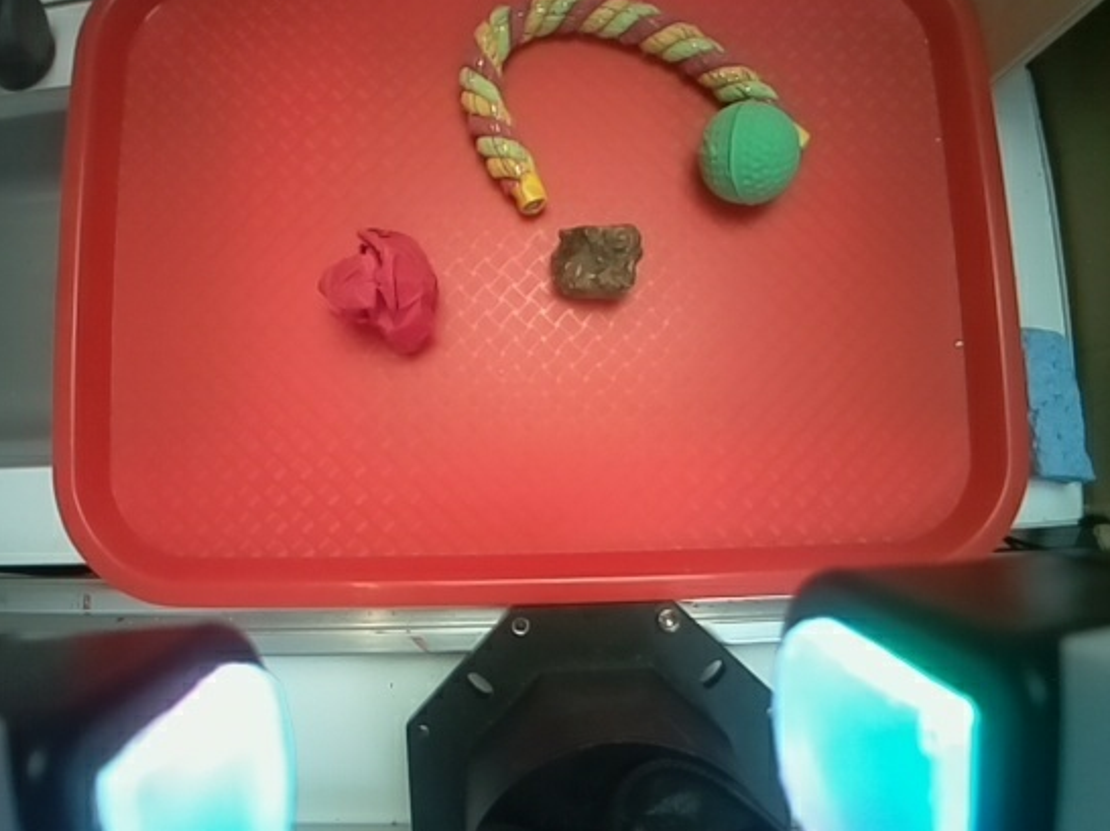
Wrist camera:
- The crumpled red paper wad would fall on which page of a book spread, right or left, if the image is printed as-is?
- Left
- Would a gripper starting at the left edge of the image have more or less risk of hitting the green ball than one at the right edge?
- Less
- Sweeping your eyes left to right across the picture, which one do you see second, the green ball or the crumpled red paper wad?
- The green ball
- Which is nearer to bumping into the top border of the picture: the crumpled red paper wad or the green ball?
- The green ball
